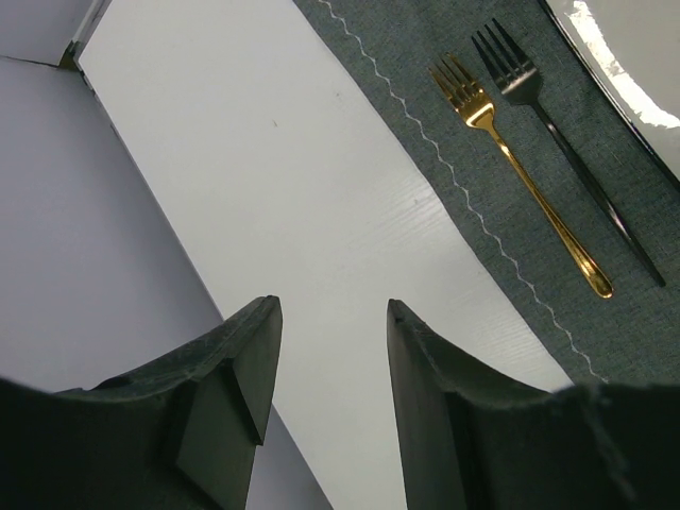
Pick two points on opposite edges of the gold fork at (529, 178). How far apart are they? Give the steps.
Actual size: about 20.6 cm
Edge pixels: (440, 63), (611, 284)
Size in the image = sqrt((611 - 440)^2 + (284 - 63)^2) = 279 px
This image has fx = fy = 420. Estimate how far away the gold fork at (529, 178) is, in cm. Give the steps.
Distance from the camera = focal length * actual size / size in the image = 420 * 20.6 / 279 = 31.0 cm
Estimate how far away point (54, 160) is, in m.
0.48
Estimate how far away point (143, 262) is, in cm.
50.5
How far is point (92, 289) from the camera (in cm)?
44.3
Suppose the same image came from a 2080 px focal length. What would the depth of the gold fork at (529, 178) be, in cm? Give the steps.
Distance from the camera = focal length * actual size / size in the image = 2080 * 20.6 / 279 = 153.6 cm
